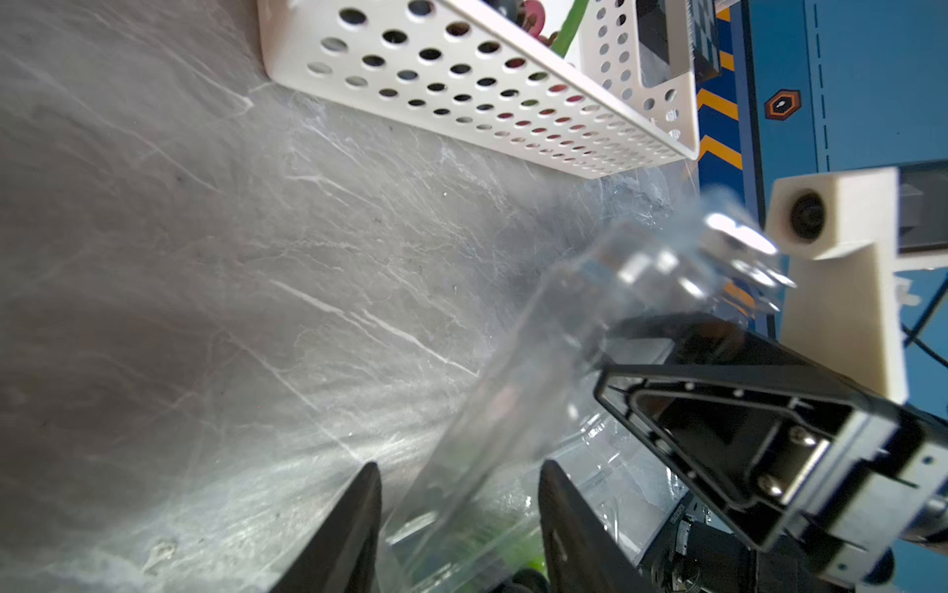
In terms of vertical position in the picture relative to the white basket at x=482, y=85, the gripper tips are further down.
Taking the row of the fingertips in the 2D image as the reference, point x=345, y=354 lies above it.
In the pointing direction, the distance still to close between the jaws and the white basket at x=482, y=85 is 10.6 centimeters.
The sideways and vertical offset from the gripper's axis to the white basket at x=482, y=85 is 0.8 centimeters right and 9.8 centimeters up.
